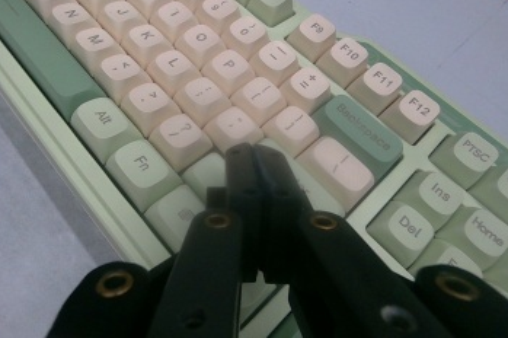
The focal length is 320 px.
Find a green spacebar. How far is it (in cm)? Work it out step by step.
Pixel: (67, 86)
Edges: (16, 57), (48, 30)
Size in the image = √((48 − 16)² + (57 − 30)²) = 42 px
True size ≈ 1.7 cm
Distance = focal length × true size / size in the image = 320 × 1.7 / 42 = 13.0 cm
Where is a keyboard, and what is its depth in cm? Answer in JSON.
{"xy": [147, 76], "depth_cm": 12.8}
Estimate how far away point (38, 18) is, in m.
0.135
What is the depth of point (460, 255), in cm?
10.6
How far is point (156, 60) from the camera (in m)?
0.130
